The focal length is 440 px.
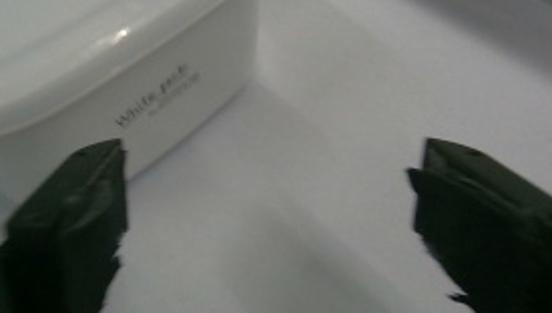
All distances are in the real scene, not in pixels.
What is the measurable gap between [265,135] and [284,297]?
0.190 feet

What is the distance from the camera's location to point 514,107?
17.0 centimetres

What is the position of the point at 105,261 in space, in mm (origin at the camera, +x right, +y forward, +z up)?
(-32, 79, -20)

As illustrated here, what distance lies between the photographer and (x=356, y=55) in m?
0.18

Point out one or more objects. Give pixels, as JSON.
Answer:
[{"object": "container", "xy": [39, 23]}]

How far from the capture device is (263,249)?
0.459 ft

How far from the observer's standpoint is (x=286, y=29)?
0.19 metres

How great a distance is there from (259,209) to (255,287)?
0.03 metres

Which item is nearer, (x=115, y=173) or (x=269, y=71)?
(x=115, y=173)

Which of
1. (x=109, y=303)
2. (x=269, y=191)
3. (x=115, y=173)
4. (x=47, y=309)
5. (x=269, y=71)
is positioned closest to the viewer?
(x=47, y=309)

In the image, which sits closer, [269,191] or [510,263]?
[510,263]

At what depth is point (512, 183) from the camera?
0.257 feet

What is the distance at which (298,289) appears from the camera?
0.13 metres

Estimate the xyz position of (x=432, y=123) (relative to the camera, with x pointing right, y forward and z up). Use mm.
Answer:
(57, 166, 12)

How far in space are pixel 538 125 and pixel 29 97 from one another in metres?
0.17

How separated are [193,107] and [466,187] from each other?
96 mm

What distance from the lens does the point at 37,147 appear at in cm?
10.8

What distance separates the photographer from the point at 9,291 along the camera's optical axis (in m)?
0.06
